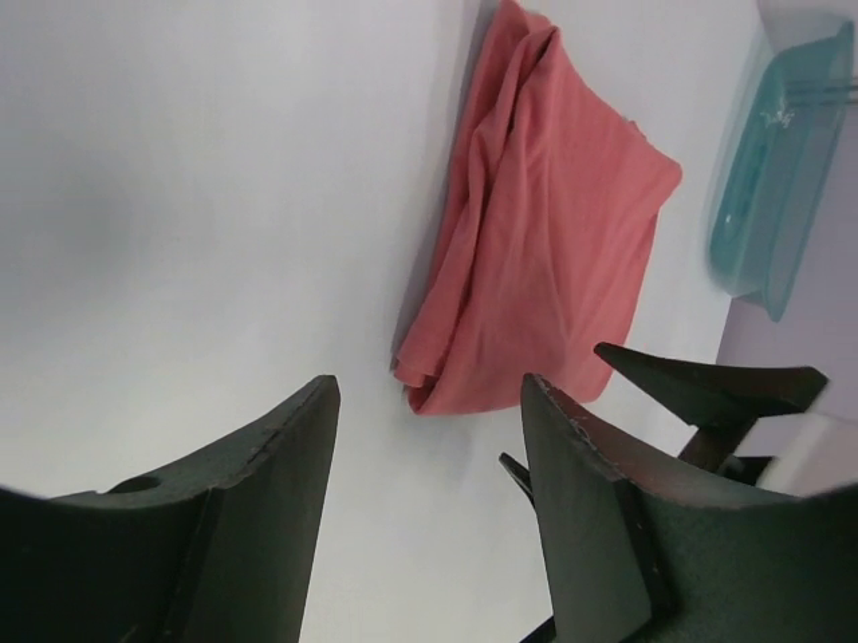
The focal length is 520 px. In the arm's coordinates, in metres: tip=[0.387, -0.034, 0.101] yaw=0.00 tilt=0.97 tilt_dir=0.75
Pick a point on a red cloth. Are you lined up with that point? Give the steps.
Red cloth: pixel (561, 186)
Where the gripper would land if it went straight down: (262, 318)
Gap right in the image ≈ 0.189 m
Gap up in the image ≈ 0.045 m
Image right, in the arm's axes = (cos(yaw), sin(yaw)) = (cos(0.00), sin(0.00)) = (1.000, 0.000)
Image up, in the arm's axes = (-sin(yaw), cos(yaw)) = (0.000, 1.000)
Move = gap right × image right + gap up × image up = 0.189 × (1.000, 0.000) + 0.045 × (0.000, 1.000) = (0.189, 0.045) m
New position = tip + move = (0.387, -0.034) + (0.189, 0.045) = (0.576, 0.011) m
Distance to move = √(0.189² + 0.045²) = 0.194 m
Lined up (within 0.02 m)? 0.194 ≥ 0.02, so no
